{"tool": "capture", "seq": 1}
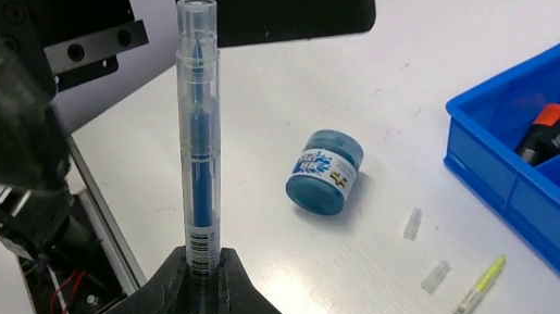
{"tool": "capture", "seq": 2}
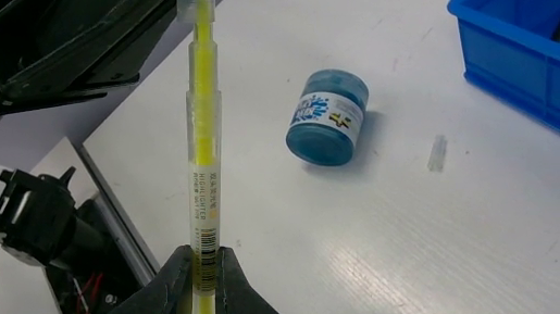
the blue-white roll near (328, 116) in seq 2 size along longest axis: 9.0 centimeters
